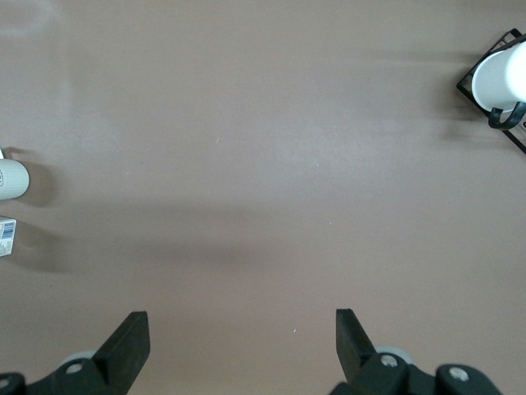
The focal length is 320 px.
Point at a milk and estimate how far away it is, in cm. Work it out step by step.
Position in the image: (7, 236)
Endpoints: (8, 218), (8, 255)
Span in pixels = 255 - 218 = 37 px
Actual span ≈ 7.6 cm
Distance from the camera = focal length * actual span / span in pixels = 320 * 7.6 / 37 = 65.7 cm
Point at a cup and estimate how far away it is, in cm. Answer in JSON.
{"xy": [12, 178], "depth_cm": 58.2}
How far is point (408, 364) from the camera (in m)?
0.10
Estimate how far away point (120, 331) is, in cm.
12.8
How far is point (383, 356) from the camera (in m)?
0.11
